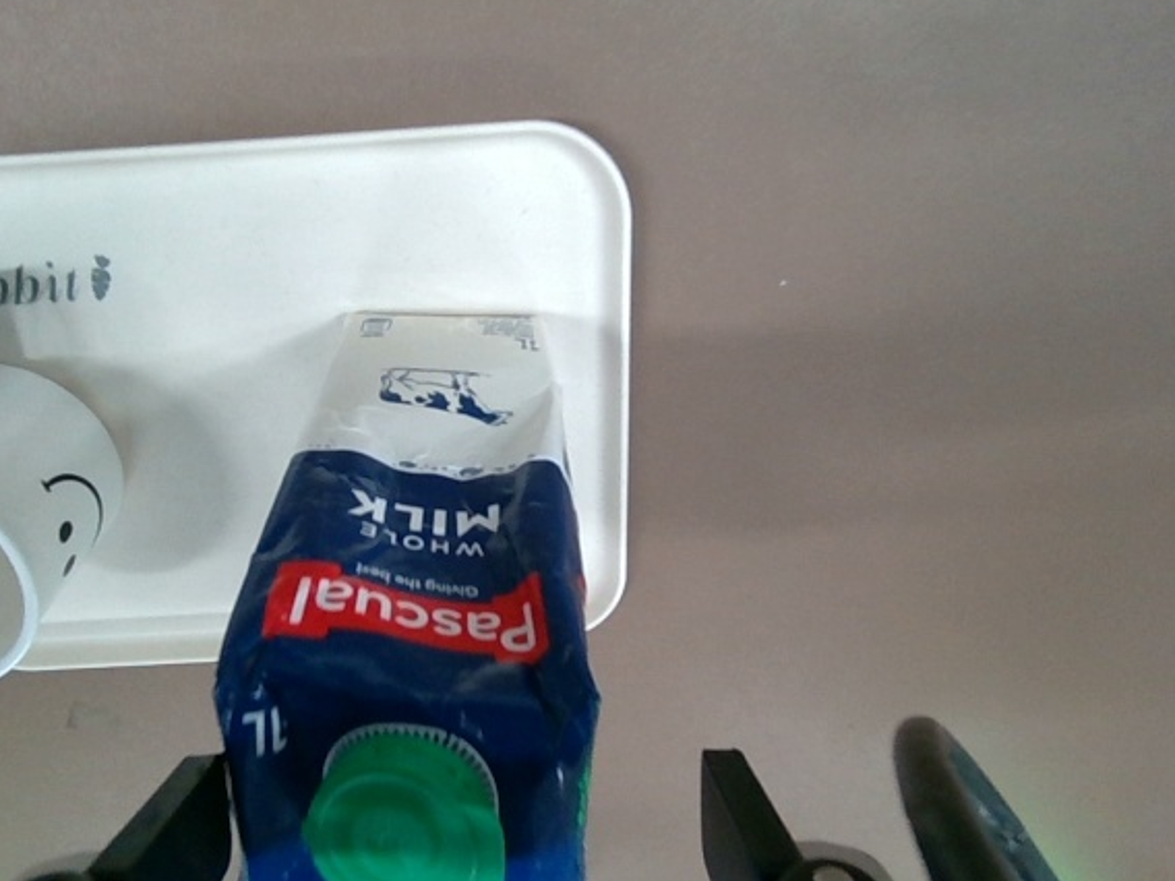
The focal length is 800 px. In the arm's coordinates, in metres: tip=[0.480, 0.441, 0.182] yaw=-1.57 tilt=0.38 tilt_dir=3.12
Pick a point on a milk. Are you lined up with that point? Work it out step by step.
Milk: pixel (408, 679)
Where the gripper would land: (465, 764)
Error right in the image ≈ -0.007 m
Error up in the image ≈ 0.038 m
Image right, in the arm's axes = (cos(yaw), sin(yaw)) = (cos(-1.57), sin(-1.57)) = (0.001, -1.000)
Image up, in the arm's axes = (-sin(yaw), cos(yaw)) = (1.000, 0.001)
Move = error right × image right + error up × image up = -0.007 × (0.001, -1.000) + 0.038 × (1.000, 0.001) = (0.038, 0.007) m
New position = tip + move = (0.480, 0.441) + (0.038, 0.007) = (0.518, 0.448) m
Length of the move = √(0.038² + 0.007²) = 0.039 m
Lined up (within 0.02 m)? 0.039 ≥ 0.02, so no
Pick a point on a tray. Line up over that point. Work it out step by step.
Tray: pixel (265, 245)
Where the gripper would land: (465, 764)
Error right in the image ≈ -0.080 m
Error up in the image ≈ 0.067 m
Image right, in the arm's axes = (cos(yaw), sin(yaw)) = (cos(-1.57), sin(-1.57)) = (0.001, -1.000)
Image up, in the arm's axes = (-sin(yaw), cos(yaw)) = (1.000, 0.001)
Move = error right × image right + error up × image up = -0.080 × (0.001, -1.000) + 0.067 × (1.000, 0.001) = (0.067, 0.080) m
New position = tip + move = (0.480, 0.441) + (0.067, 0.080) = (0.547, 0.521) m
Length of the move = √(0.067² + 0.080²) = 0.104 m
Already lined up (within 0.02 m)? 0.104 ≥ 0.02, so no
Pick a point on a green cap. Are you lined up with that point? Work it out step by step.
Green cap: pixel (402, 846)
Where the gripper would land: (465, 764)
Error right in the image ≈ -0.007 m
Error up in the image ≈ 0.021 m, ignoring height (the point only appears below the landing spot because of the viewpoint)
Image right, in the arm's axes = (cos(yaw), sin(yaw)) = (cos(-1.57), sin(-1.57)) = (0.001, -1.000)
Image up, in the arm's axes = (-sin(yaw), cos(yaw)) = (1.000, 0.001)
Move = error right × image right + error up × image up = -0.007 × (0.001, -1.000) + 0.021 × (1.000, 0.001) = (0.021, 0.007) m
New position = tip + move = (0.480, 0.441) + (0.021, 0.007) = (0.501, 0.448) m
Length of the move = √(0.021² + 0.007²) = 0.022 m
Lined up (within 0.02 m)? 0.022 ≥ 0.02, so no
